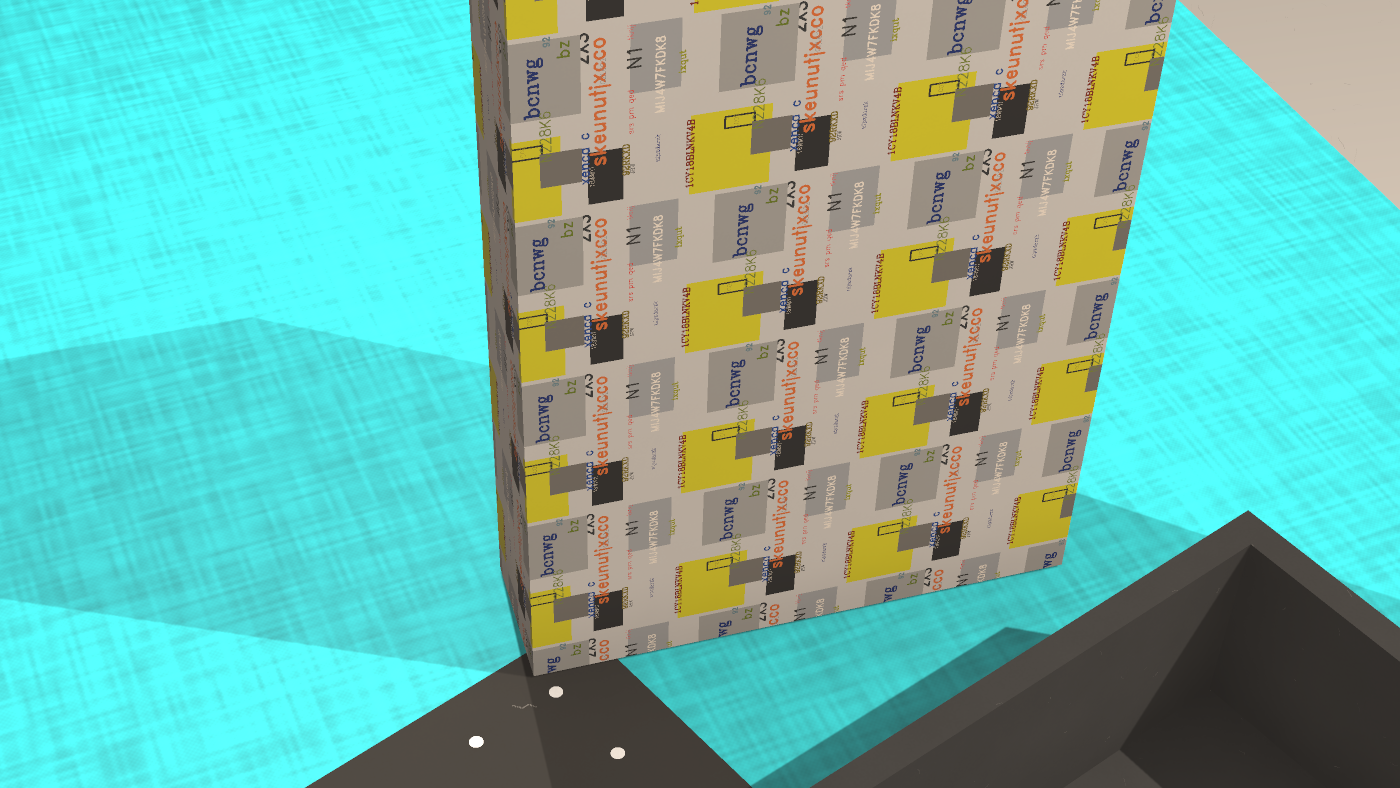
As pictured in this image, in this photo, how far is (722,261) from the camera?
25.48 inches

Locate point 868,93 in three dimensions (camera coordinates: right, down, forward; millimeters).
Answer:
(47, -84, 620)

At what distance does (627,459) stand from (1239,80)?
1.497 feet

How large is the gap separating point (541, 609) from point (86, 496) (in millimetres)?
193

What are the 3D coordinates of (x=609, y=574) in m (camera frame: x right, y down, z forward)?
(-0.030, 0.059, 0.726)

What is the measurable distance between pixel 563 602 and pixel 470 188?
273 mm

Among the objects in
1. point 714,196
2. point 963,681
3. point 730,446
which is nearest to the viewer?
point 714,196

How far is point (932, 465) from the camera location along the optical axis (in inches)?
28.98

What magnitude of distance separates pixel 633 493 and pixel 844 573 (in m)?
0.096

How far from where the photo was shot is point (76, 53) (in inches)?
39.83

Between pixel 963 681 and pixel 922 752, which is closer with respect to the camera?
pixel 922 752

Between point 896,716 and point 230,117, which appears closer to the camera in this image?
point 896,716

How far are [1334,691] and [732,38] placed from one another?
11.38 inches

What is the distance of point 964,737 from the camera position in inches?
25.51

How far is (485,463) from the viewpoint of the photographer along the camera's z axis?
32.50 inches

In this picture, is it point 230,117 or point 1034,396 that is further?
point 230,117

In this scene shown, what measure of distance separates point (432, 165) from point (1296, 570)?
1.413 feet

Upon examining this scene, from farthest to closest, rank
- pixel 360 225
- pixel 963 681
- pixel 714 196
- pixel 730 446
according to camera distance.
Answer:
pixel 360 225
pixel 963 681
pixel 730 446
pixel 714 196

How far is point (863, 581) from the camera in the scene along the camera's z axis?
767 millimetres

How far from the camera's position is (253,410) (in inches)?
33.19

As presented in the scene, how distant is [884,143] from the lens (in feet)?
2.082

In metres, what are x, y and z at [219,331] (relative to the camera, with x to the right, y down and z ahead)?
(-0.191, -0.025, 0.875)

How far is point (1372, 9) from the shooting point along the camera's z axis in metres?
2.184
